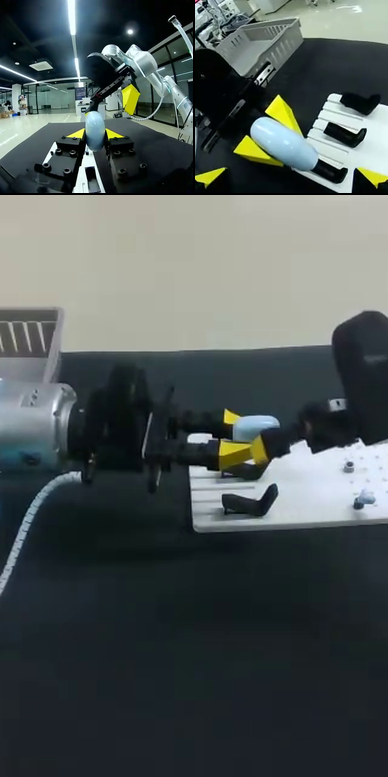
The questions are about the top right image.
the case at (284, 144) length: 57 mm
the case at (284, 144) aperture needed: 24 mm
